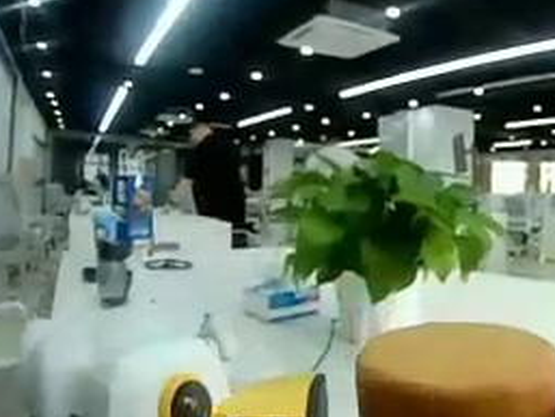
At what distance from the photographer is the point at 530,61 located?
4.08 m

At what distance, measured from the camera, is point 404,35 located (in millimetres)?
4223

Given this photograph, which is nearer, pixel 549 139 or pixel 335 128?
pixel 549 139

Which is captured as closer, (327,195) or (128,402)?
(128,402)

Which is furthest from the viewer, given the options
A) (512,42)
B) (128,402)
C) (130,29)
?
(130,29)

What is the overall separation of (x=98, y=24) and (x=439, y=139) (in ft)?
13.20

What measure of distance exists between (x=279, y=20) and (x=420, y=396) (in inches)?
181.27

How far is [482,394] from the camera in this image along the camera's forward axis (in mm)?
79

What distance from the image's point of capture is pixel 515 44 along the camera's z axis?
3808mm

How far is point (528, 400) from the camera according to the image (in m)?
0.08

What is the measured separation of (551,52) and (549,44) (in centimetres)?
40.4

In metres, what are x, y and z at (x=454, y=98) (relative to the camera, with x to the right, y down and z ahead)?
(1.952, -1.241, 4.742)

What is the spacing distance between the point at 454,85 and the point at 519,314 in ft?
14.15

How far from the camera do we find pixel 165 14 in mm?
4033

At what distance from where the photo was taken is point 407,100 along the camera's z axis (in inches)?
193.46

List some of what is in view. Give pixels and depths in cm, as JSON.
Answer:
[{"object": "potted plant", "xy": [381, 223], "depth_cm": 63.8}]

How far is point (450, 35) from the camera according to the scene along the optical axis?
13.223ft

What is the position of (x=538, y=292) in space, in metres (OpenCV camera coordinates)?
(0.627, 0.225, 0.987)
